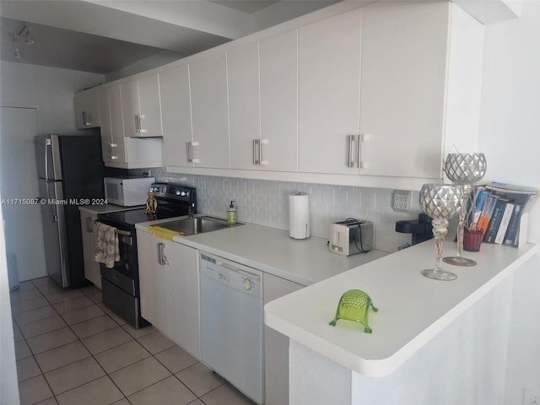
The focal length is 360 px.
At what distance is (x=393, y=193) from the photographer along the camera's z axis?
6.48 ft

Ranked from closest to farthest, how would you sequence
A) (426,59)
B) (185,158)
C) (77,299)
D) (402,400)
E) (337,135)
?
(402,400) → (426,59) → (337,135) → (185,158) → (77,299)

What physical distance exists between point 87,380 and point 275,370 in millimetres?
1397

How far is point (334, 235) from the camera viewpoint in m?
1.99

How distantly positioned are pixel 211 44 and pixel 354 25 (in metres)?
1.49

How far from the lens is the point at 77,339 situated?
9.66ft

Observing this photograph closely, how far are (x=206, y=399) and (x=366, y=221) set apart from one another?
1442 mm

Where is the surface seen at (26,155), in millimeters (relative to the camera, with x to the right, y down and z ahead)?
(-2732, -525, 4082)

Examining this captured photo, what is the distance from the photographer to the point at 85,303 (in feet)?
12.0

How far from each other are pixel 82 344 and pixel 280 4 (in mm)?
2959

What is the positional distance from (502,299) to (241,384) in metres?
1.43

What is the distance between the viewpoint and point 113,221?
124 inches

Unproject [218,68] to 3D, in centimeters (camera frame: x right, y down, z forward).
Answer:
(-34, -89, 241)

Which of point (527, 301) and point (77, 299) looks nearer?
point (527, 301)

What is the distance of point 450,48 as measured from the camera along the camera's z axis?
139 cm

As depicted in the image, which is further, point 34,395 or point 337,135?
point 34,395

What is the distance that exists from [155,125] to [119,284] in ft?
4.71

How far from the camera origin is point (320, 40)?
1.80 metres

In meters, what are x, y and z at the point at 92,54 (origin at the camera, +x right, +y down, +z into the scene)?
(-1.83, -1.53, 3.76)

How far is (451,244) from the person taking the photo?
5.33 feet

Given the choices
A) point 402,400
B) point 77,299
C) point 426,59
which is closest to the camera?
point 402,400

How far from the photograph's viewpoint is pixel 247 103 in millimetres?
2244

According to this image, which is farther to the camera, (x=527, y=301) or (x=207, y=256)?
(x=207, y=256)
